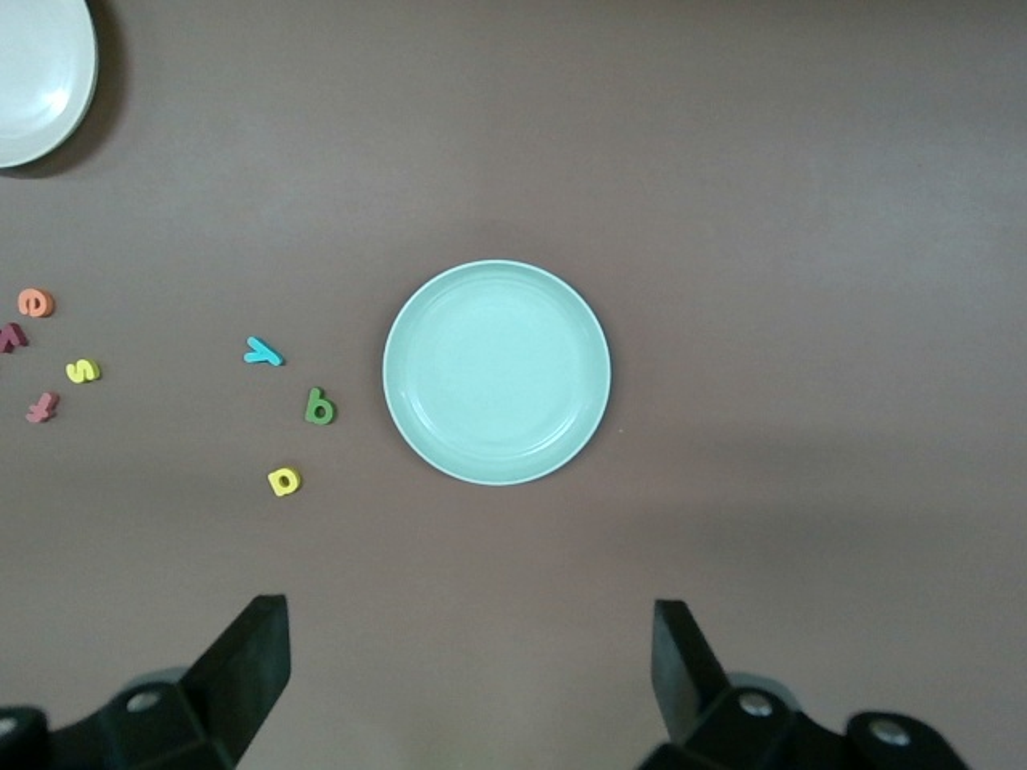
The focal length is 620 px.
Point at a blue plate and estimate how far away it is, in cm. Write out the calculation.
Location: (498, 353)
Endpoints: (384, 372), (610, 372)
Size in the image = 610 - 384 = 226 px
Physical size ≈ 19.8 cm
Distance = focal length * physical size / size in the image = 620 * 19.8 / 226 = 54.3 cm
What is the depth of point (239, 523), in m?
0.60
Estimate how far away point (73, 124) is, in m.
0.52
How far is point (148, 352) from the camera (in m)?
0.57
